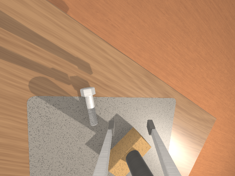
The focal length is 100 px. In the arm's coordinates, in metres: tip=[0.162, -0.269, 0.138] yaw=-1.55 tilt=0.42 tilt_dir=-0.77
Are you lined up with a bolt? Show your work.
Bolt: pixel (89, 104)
Going straight down, the gripper lands at: (118, 108)
Offset right in the picture ≈ -0.050 m
Offset up in the picture ≈ 0.018 m
Picture right, in the arm's axes = (cos(yaw), sin(yaw)) = (cos(-1.55), sin(-1.55)) = (0.021, -1.000)
Picture up, in the arm's axes = (-sin(yaw), cos(yaw)) = (1.000, 0.021)
Move = offset right × picture right + offset up × picture up = -0.050 × (0.021, -1.000) + 0.018 × (1.000, 0.021) = (0.017, 0.050) m
New position = tip + move = (0.162, -0.269) + (0.017, 0.050) = (0.179, -0.219) m
Length of the move = √(0.017² + 0.050²) = 0.053 m
Lined up (within 0.02 m)? 0.053 ≥ 0.02, so no
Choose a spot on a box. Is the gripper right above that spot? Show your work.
Box: pixel (122, 151)
Going straight down, the gripper lands at: (118, 108)
Offset right in the picture ≈ -0.001 m
Offset up in the picture ≈ -0.068 m
Picture right, in the arm's axes = (cos(yaw), sin(yaw)) = (cos(-1.55), sin(-1.55)) = (0.021, -1.000)
Picture up, in the arm's axes = (-sin(yaw), cos(yaw)) = (1.000, 0.021)
Move = offset right × picture right + offset up × picture up = -0.001 × (0.021, -1.000) + (-0.068) × (1.000, 0.021) = (-0.068, 0.000) m
New position = tip + move = (0.162, -0.269) + (-0.068, 0.000) = (0.094, -0.269) m
Length of the move = √((-0.068)² + 0.000²) = 0.068 m
Lined up (within 0.02 m)? 0.068 ≥ 0.02, so no
